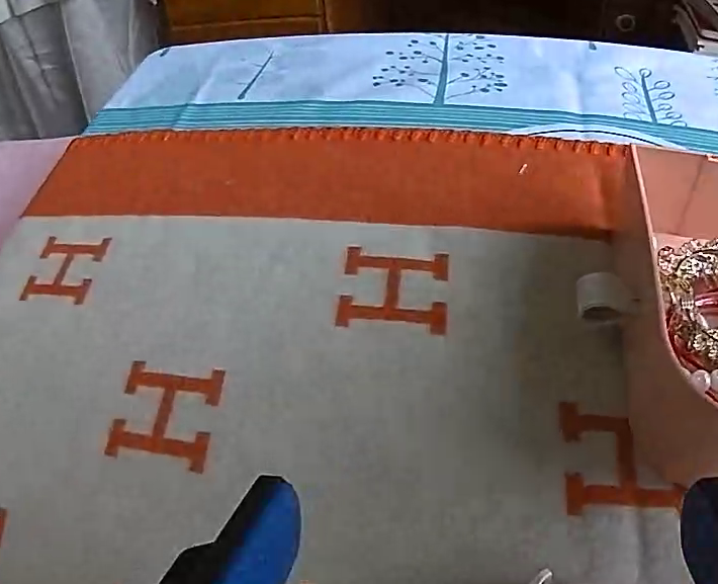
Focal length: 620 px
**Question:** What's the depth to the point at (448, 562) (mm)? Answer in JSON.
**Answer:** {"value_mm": 182}

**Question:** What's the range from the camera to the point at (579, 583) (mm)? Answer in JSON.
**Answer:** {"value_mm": 170}

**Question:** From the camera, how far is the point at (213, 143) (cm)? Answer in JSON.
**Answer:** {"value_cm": 35.1}

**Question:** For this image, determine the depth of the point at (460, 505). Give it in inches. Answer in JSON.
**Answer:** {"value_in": 7.7}

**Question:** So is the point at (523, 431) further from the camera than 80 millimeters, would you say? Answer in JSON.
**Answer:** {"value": true}

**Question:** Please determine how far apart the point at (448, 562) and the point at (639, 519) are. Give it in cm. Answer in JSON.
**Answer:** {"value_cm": 6.5}

